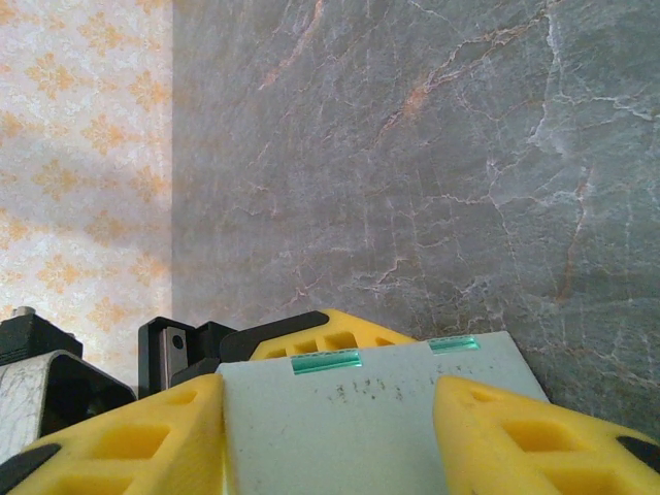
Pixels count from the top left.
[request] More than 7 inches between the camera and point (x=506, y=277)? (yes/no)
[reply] No
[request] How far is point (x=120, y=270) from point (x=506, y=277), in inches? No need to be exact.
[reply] Best guess: 26 inches.
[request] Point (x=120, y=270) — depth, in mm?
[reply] 652 millimetres, roughly.
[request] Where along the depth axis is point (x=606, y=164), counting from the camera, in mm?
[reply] It's 113 millimetres away.
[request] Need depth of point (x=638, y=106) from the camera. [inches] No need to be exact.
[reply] It's about 4 inches away.
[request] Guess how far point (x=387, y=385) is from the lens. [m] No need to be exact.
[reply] Point (x=387, y=385) sits about 0.11 metres away.
